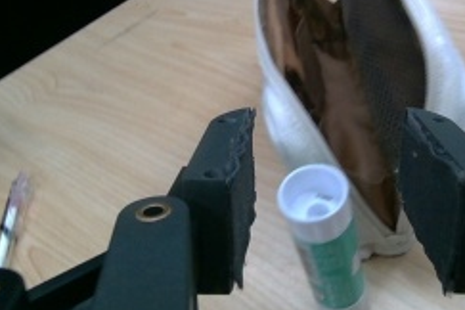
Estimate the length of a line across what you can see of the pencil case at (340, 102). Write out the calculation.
Physical size: about 8.4 cm
Edge pixels: (273, 140), (450, 41)
Size in the image = sqrt((450 - 273)^2 + (140 - 41)^2) = 203 px
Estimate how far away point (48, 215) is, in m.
0.30
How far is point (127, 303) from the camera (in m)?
0.05
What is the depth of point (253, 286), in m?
0.23
